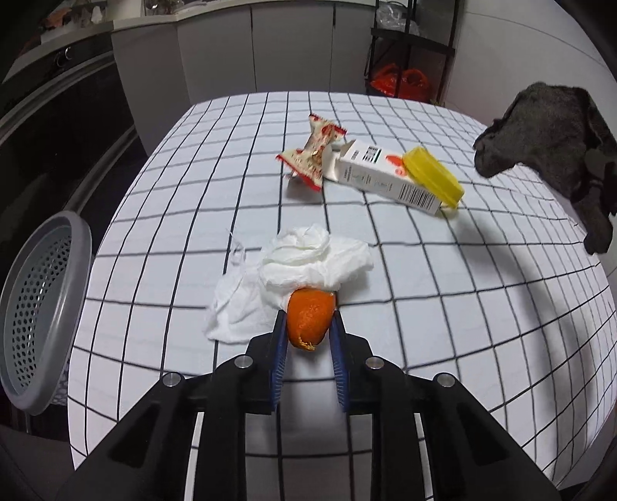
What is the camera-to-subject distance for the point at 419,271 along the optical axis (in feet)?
0.54

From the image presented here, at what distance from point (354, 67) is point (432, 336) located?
118.5 centimetres

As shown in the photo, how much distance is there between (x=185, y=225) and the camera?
0.626ft

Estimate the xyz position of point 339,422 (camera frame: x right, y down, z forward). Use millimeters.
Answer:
(17, 92, 109)

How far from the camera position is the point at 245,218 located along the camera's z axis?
194mm

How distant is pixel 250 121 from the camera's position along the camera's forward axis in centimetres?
31.6

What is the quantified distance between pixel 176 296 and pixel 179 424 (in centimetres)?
12.0

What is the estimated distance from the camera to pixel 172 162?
0.840 ft

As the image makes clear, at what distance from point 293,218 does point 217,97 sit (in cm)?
114.7

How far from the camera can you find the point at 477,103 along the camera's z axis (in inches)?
18.84

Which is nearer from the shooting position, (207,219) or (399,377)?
(399,377)

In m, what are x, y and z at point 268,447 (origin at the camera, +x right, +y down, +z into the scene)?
(-0.023, 0.106, 0.100)

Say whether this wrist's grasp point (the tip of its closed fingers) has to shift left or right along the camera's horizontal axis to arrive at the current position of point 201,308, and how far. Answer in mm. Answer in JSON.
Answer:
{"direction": "left", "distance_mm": 74}

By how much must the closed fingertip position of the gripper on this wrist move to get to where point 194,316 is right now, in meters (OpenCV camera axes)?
(-0.077, 0.005, 0.014)

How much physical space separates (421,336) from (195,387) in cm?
13.3

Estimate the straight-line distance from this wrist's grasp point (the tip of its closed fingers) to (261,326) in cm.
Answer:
3.3

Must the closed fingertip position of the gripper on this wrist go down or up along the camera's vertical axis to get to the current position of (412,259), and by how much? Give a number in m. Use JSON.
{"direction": "up", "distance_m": 0.034}

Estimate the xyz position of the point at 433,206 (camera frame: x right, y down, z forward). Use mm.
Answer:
(115, -48, 194)

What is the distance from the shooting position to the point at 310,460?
96 mm

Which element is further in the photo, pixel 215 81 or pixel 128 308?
pixel 215 81

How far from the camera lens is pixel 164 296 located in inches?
5.95

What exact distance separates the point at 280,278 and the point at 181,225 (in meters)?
0.12

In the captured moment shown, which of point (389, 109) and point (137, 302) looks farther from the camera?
point (389, 109)

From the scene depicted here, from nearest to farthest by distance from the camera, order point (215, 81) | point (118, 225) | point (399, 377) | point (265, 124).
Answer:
point (399, 377) → point (118, 225) → point (265, 124) → point (215, 81)

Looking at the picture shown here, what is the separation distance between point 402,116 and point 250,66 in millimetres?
903

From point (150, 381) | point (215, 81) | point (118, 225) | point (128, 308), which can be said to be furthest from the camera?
point (215, 81)

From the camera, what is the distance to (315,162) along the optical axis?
19.3cm
